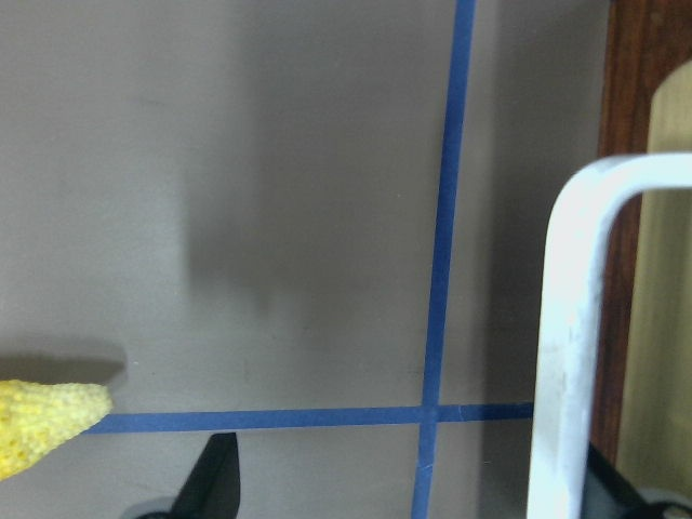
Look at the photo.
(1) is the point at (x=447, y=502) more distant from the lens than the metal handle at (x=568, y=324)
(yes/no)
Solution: yes
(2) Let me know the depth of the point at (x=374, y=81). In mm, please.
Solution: approx. 245 mm
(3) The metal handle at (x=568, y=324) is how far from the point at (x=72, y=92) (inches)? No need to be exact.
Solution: approx. 9 in
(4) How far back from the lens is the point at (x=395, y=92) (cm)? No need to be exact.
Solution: approx. 25 cm
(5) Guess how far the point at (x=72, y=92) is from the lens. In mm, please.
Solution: approx. 222 mm
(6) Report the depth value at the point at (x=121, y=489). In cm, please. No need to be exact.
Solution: approx. 26 cm
